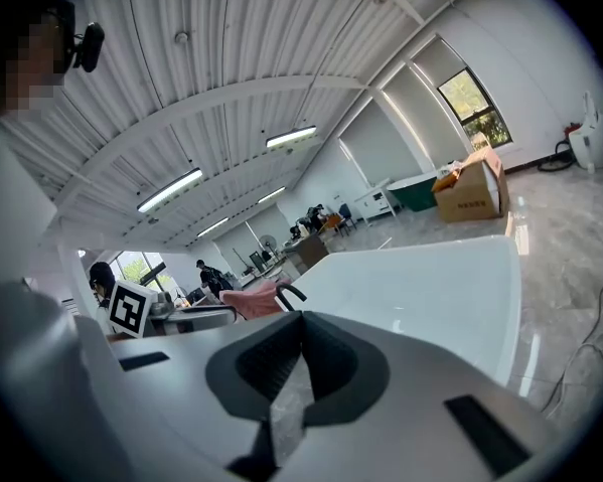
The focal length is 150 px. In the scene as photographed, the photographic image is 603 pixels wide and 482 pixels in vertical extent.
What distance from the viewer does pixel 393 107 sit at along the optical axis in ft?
7.12

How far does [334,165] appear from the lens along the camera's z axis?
4.33 m

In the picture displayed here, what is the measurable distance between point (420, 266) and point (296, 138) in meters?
3.80

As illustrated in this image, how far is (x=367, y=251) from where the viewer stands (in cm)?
110.3

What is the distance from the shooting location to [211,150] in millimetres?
2161

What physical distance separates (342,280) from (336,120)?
3813 millimetres

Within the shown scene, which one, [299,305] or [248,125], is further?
[248,125]

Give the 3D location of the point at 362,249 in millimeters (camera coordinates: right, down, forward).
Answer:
(1139, 155, 2695)

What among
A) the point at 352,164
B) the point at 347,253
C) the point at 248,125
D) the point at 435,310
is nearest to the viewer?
the point at 435,310

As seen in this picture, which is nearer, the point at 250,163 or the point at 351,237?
the point at 250,163

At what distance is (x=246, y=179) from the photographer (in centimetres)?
388.9

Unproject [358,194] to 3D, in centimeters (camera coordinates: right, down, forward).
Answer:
(171.4, -138.2, 424.2)

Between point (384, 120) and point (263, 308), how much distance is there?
413.6cm

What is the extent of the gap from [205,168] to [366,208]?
379.3 centimetres

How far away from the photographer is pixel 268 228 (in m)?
5.39

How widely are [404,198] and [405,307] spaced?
2.47 metres

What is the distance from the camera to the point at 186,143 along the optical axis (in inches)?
66.12

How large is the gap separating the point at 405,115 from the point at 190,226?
20.958 feet

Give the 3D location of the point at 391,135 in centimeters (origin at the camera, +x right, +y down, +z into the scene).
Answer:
(197.2, -233.2, 261.8)

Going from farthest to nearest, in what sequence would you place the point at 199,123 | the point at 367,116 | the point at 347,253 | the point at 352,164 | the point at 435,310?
the point at 352,164 → the point at 367,116 → the point at 199,123 → the point at 347,253 → the point at 435,310

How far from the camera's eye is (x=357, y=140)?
3357 mm

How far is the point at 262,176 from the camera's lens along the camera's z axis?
4297 millimetres

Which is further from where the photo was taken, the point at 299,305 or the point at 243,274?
the point at 243,274
